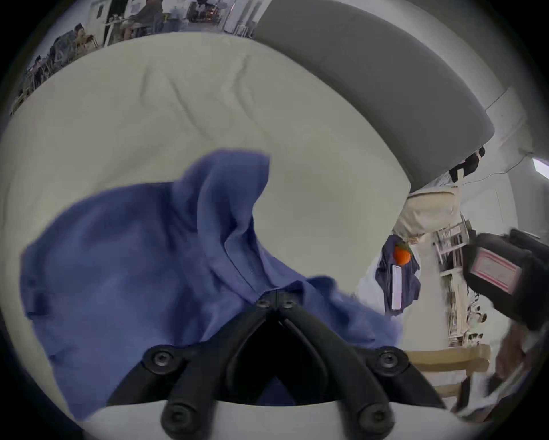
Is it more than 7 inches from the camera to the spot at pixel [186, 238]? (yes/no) no
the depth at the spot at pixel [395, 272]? about 16.9 inches
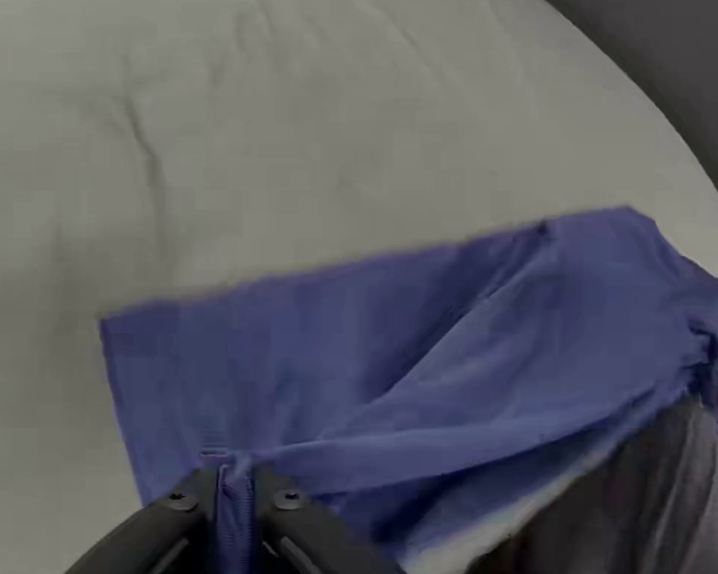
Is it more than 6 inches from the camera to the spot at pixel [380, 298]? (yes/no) yes
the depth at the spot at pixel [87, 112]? about 10.8 inches
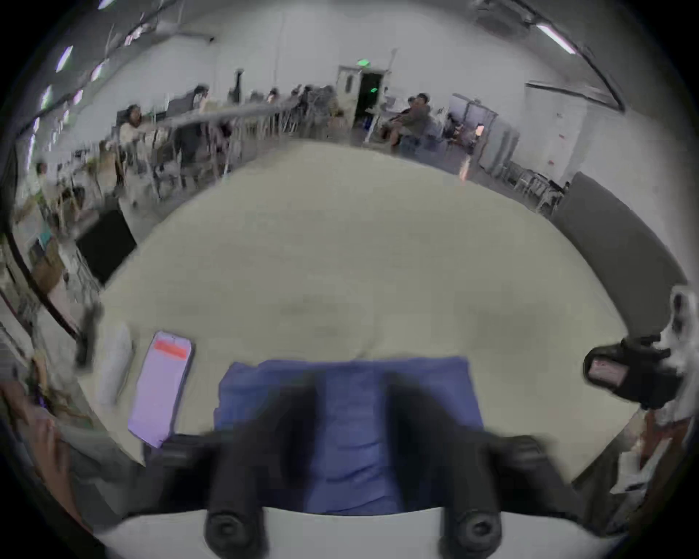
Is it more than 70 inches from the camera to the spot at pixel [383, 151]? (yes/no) yes
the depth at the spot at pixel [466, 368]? about 10.1 inches
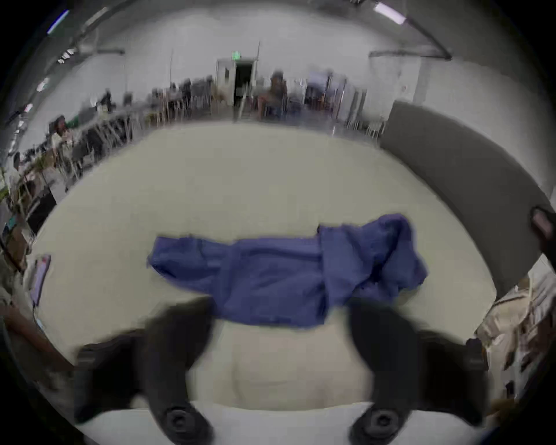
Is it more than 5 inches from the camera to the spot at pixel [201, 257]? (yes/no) yes
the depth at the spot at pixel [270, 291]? about 8.9 inches
